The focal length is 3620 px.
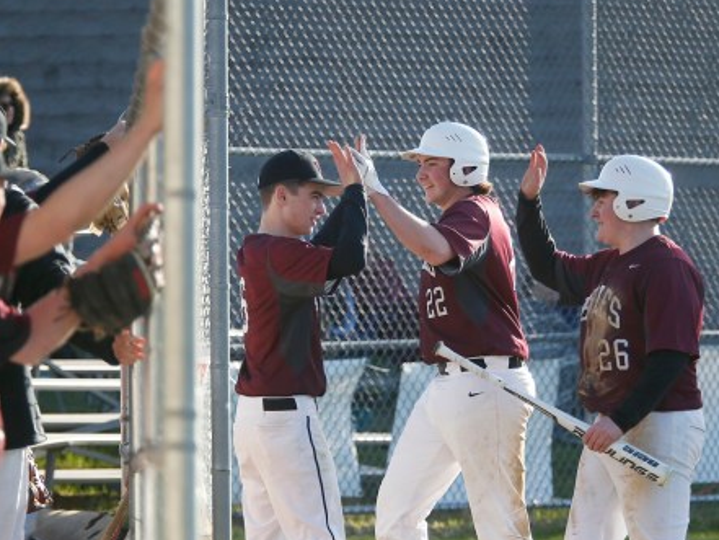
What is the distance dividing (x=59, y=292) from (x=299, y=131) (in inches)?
863

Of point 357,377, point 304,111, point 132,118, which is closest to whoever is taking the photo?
point 132,118

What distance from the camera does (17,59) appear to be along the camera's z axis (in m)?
33.9

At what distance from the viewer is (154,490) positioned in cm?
905

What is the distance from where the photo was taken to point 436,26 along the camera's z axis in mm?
33303

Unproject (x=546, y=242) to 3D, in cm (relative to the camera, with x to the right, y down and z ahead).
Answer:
(81, -12, 1567)

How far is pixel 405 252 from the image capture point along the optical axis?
30.5 meters

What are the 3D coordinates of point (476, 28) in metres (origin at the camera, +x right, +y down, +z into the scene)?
(1.08, -2.23, 33.45)

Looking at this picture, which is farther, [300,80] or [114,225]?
[300,80]

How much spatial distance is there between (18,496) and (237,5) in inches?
778

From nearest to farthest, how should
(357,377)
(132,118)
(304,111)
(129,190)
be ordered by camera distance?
(132,118)
(129,190)
(357,377)
(304,111)

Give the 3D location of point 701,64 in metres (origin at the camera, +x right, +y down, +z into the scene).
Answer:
(3.29, -1.98, 34.83)

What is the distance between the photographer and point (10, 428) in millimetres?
11144

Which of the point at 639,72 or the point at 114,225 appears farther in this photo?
the point at 639,72

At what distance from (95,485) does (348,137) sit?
5726 millimetres

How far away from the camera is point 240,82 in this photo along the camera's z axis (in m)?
31.1

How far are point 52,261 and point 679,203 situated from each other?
21906 millimetres

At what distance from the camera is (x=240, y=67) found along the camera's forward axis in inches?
1238

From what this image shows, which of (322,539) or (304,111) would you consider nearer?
(322,539)

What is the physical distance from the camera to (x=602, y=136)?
30410 millimetres

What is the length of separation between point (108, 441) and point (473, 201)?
6.18 m

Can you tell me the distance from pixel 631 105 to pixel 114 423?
10867mm

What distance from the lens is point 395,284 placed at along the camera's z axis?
85.1 ft
